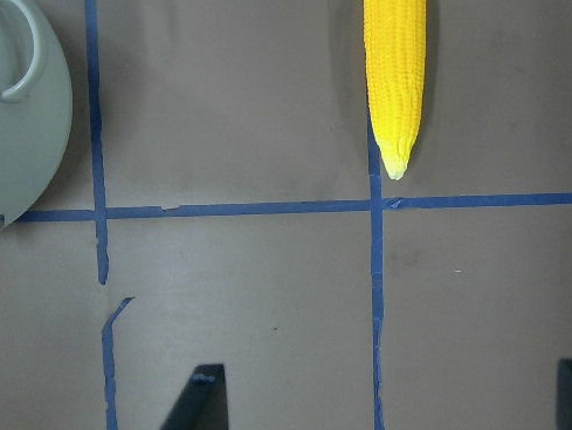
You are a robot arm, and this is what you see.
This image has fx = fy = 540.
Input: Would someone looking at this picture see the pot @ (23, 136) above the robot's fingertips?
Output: yes
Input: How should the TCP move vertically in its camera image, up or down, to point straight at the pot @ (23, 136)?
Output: up
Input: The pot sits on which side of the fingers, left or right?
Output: left
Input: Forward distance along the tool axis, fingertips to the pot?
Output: 22.8 cm
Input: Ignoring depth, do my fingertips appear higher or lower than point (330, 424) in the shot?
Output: higher
